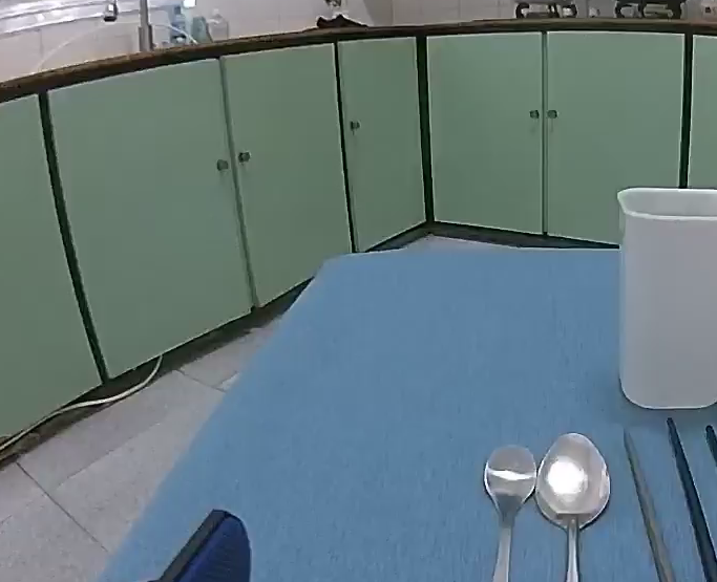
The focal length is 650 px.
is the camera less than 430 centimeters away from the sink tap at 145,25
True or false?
true

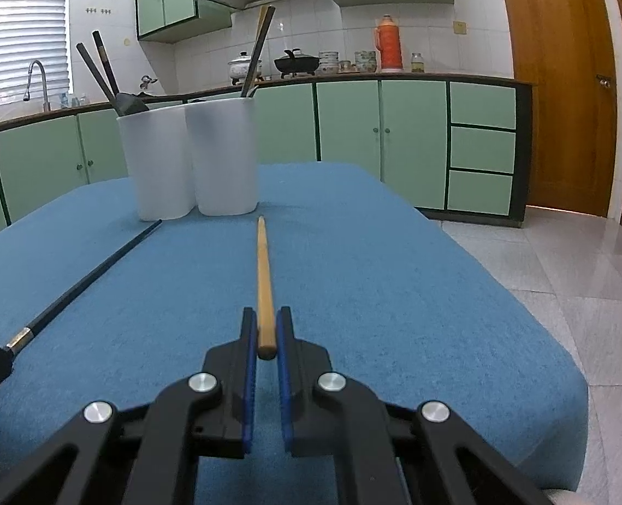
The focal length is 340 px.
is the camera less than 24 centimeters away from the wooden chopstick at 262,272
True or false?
true

